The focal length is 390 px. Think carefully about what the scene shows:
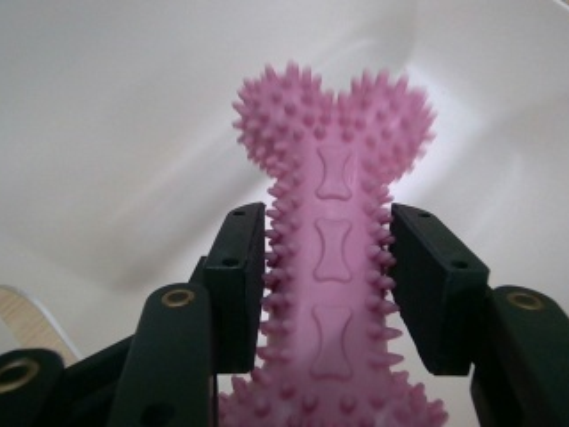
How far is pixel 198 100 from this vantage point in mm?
213

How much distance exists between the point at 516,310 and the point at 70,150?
0.175 meters

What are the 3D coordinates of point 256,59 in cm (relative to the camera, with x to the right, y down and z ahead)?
(-1.6, -8.9, 22.2)

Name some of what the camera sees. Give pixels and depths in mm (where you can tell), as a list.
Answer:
- white bin [93, 150]: 179 mm
- pink spiky bone toy [335, 134]

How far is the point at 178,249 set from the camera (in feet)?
0.751

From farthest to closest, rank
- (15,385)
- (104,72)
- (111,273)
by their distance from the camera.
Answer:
(111,273) > (104,72) > (15,385)

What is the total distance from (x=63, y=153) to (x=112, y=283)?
0.078 meters

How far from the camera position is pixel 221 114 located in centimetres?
23.6

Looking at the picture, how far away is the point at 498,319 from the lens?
0.204ft

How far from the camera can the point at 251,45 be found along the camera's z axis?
0.212m

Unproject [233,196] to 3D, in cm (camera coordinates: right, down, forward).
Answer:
(-3.1, -1.0, 23.8)

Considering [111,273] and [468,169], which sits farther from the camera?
[468,169]

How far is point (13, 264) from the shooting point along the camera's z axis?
15.2 cm

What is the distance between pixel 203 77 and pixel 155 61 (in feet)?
0.110

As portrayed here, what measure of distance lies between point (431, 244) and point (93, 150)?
0.159 metres

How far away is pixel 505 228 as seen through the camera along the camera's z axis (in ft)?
0.768

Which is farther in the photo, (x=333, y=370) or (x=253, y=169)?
(x=253, y=169)

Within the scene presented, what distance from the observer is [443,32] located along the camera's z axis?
0.758 feet
